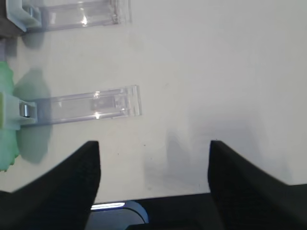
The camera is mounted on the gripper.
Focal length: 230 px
Checking alignment with the spare lettuce at pixel (6,147): does the arm go left or right?
Answer:
Left.
What distance is the spare lettuce at pixel (6,147) from the camera at?
Answer:
Approx. 24.9 cm.
